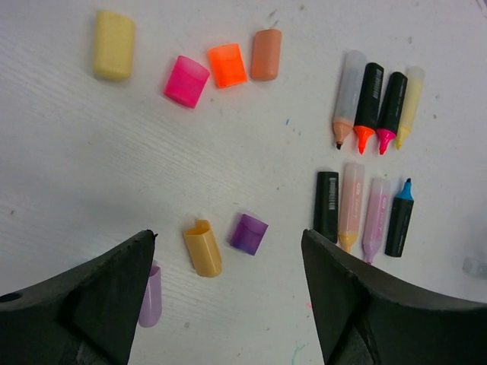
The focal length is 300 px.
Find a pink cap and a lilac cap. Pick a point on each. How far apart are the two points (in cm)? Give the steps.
Pink cap: at (188, 77), depth ≈ 21.9 cm
Lilac cap: at (151, 309), depth ≈ 21.2 cm
Difference across the image ≈ 17.1 cm
Depth difference = 21.9 − 21.2 = 0.7 cm
Distance = √(difference across the image² + depth difference²) = √(17.1² + 0.7²) = 17.1 cm
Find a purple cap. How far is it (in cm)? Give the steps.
Pixel: (251, 230)
Edge pixels: (241, 249), (255, 219)
Span in pixels = √((255 − 241)² + (249 − 219)²) = 33 px
Physical span ≈ 2.9 cm
Distance = focal length × physical span / span in pixels = 300 × 2.9 / 33 = 26.4 cm
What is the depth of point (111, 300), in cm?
9.5
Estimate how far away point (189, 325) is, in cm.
25.0
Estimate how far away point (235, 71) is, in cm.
23.7
